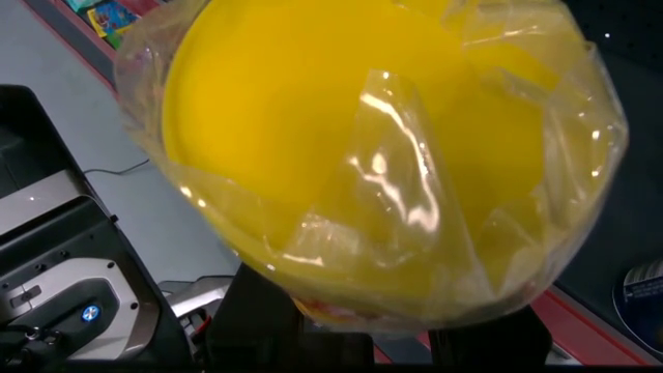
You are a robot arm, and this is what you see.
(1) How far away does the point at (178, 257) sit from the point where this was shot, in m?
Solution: Approximately 1.23 m.
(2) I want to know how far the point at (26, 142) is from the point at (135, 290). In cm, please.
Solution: Approximately 26 cm.
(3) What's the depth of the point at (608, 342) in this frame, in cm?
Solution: Approximately 25 cm.
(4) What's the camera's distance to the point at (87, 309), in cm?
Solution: Approximately 37 cm.
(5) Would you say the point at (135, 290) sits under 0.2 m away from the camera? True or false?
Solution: False.
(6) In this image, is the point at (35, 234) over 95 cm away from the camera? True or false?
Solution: False.
